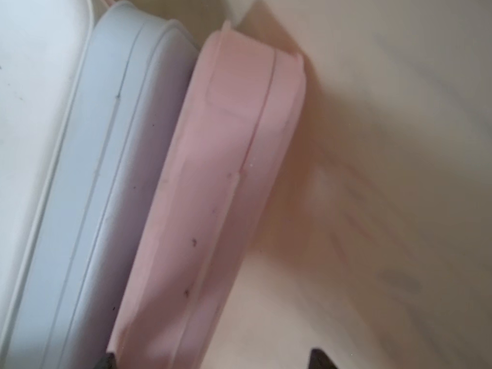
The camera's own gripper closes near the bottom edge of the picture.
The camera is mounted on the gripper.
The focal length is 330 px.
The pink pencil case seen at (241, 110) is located 2.7 inches from the end effector's fingertips.
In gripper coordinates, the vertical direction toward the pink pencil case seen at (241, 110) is up.
